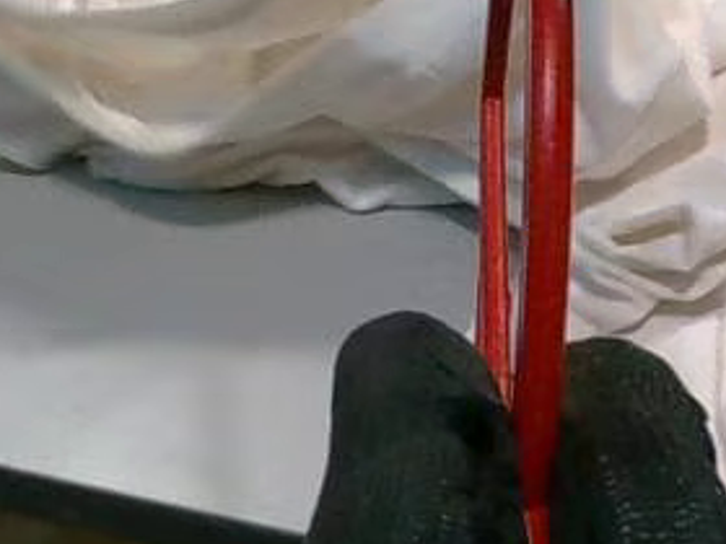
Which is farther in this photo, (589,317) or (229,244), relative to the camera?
(229,244)

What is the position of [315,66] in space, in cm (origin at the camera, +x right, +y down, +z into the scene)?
(-1.4, -5.7, 29.3)

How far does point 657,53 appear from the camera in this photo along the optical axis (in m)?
0.268

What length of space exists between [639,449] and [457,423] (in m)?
0.013

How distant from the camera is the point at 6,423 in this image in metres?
0.268

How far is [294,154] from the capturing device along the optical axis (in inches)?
13.39

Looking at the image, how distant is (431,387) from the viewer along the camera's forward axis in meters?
0.077

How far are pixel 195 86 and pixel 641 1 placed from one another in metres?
0.135

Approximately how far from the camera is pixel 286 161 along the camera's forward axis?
1.123 feet

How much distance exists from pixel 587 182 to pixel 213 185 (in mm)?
136

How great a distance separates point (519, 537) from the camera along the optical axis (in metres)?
0.067

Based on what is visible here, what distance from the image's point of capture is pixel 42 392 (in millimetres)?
278

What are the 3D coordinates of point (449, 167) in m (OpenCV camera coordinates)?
(0.026, -0.032, 0.320)

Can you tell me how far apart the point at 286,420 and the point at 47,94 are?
0.135 meters

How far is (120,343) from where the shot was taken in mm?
292

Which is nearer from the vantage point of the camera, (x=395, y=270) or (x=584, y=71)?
(x=584, y=71)

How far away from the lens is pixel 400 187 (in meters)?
0.337

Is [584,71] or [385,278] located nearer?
[584,71]

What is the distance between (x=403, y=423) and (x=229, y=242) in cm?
26.1

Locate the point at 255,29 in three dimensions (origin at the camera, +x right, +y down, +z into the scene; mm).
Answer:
(-31, -68, 299)
